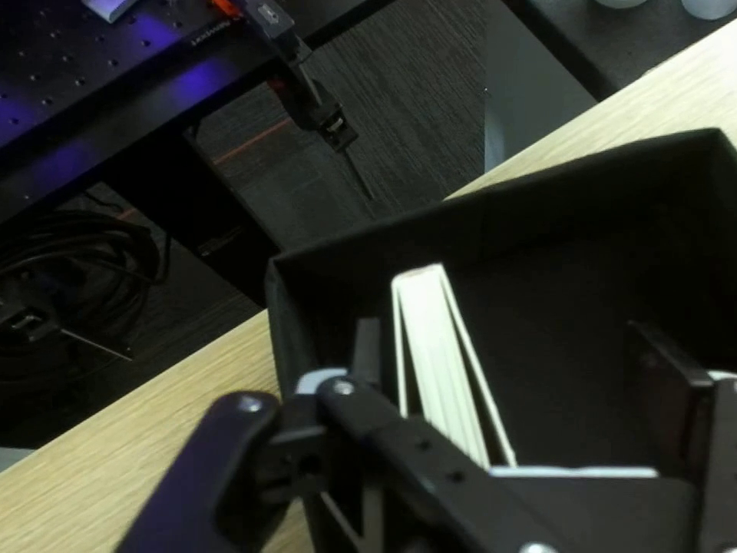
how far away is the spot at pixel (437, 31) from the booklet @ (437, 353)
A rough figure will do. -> Somewhere around 1.23 metres.
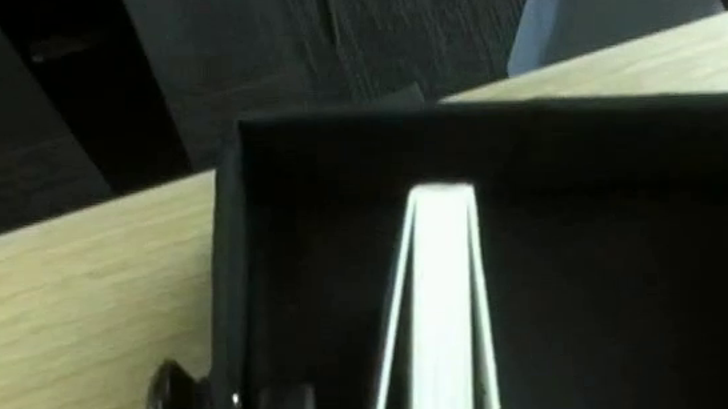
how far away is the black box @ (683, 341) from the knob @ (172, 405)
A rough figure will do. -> Somewhere around 0.15 metres.
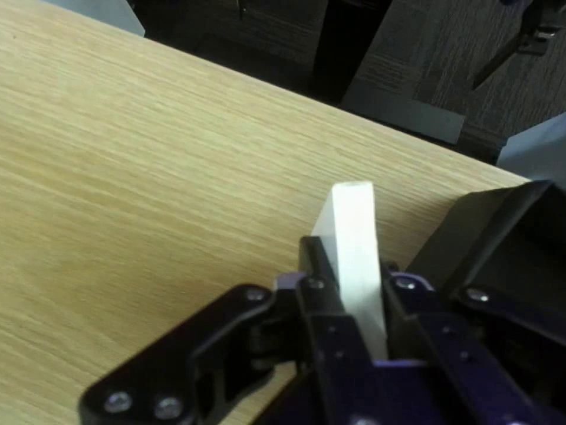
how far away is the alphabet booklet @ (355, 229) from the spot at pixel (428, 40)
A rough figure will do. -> Somewhere around 1.02 metres.
